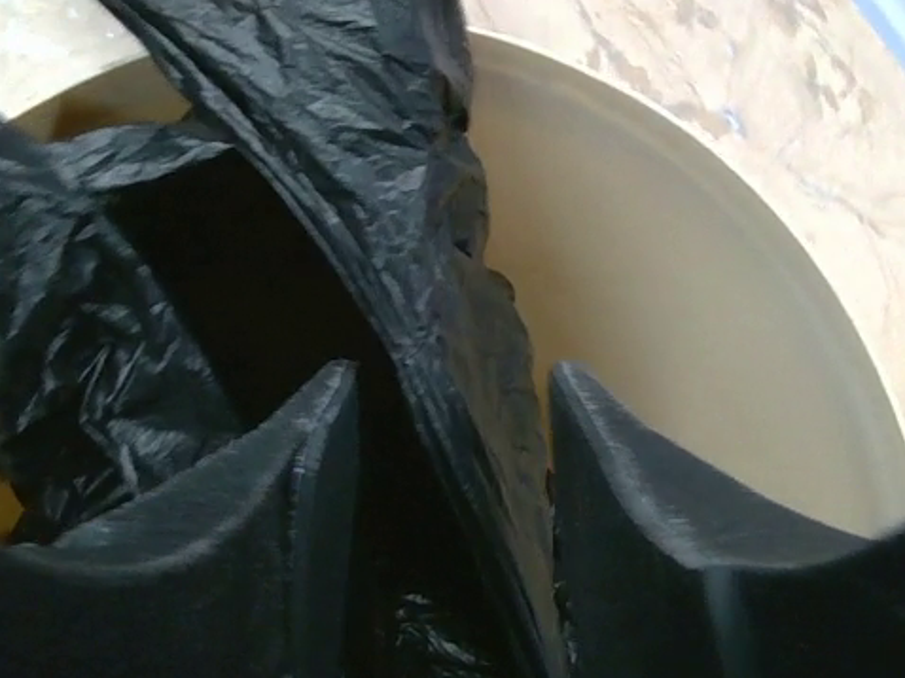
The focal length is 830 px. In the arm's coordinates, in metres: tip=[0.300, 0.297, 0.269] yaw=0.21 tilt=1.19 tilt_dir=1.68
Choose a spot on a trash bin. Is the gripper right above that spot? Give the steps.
Trash bin: pixel (673, 290)
Spot straight below the gripper: (453, 373)
Error right in the picture ≈ 0.070 m
Error up in the picture ≈ 0.033 m
Picture right, in the arm's axes = (cos(yaw), sin(yaw)) = (cos(0.21), sin(0.21)) = (0.978, 0.208)
Picture up, in the arm's axes = (-sin(yaw), cos(yaw)) = (-0.208, 0.978)
Move = error right · picture right + error up · picture up = 0.070 · (0.978, 0.208) + 0.033 · (-0.208, 0.978) = (0.062, 0.047) m
Goal = tip + move = (0.300, 0.297) + (0.062, 0.047) = (0.362, 0.344) m
Length of the move = √(0.062² + 0.047²) = 0.078 m
Lined up (within 0.02 m)? 0.078 ≥ 0.02, so no
